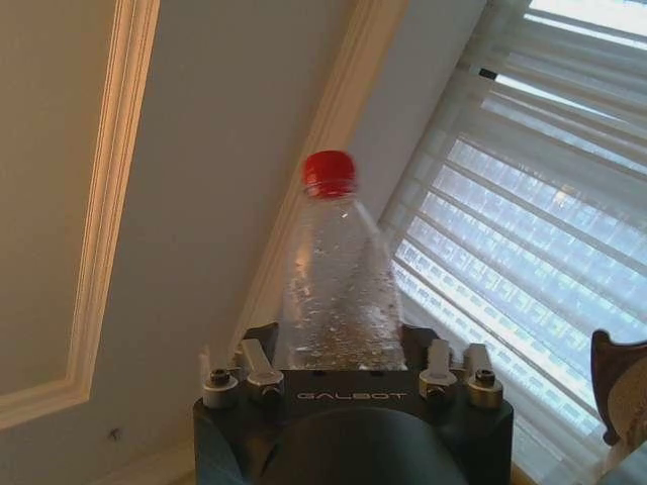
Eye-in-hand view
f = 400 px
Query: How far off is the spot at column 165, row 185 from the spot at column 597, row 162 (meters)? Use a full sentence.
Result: The direct distance between the spot at column 597, row 162 and the spot at column 165, row 185 works out to 2.17 metres.
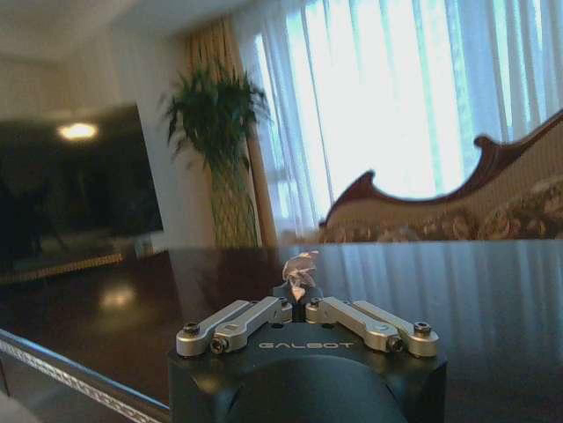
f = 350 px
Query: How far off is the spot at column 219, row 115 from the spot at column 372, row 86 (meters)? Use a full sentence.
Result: The direct distance between the spot at column 372, row 86 and the spot at column 219, row 115 works out to 1.07 metres.
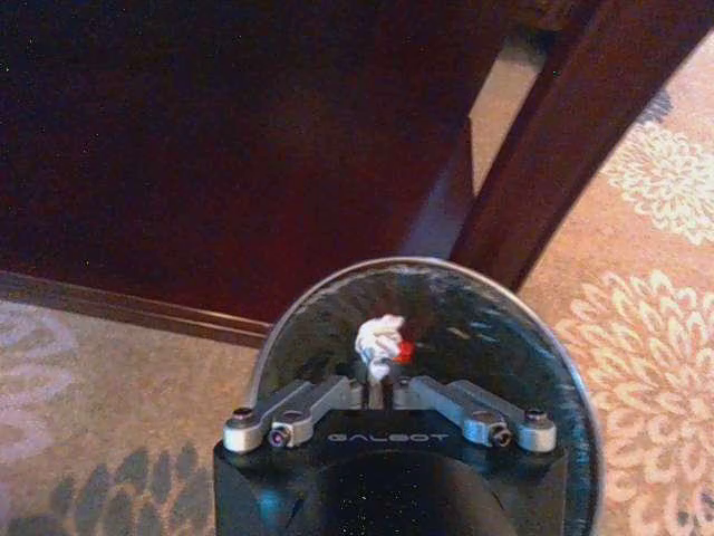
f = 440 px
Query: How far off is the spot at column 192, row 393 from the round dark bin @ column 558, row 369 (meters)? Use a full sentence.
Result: The direct distance between the round dark bin @ column 558, row 369 and the spot at column 192, row 393 works out to 0.40 metres.
